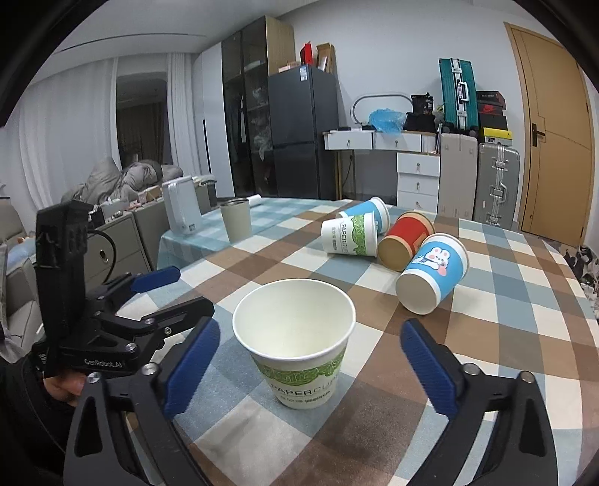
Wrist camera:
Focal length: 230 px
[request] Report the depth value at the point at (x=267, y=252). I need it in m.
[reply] 0.406 m
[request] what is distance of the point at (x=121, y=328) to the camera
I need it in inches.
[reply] 4.0 in
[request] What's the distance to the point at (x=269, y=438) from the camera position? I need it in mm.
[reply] 127 mm
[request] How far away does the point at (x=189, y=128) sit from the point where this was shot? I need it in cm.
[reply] 258.7 cm
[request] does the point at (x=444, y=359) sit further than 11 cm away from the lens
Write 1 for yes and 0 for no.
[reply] 0
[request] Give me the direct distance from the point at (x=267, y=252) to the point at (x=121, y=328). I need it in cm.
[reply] 31.2 cm
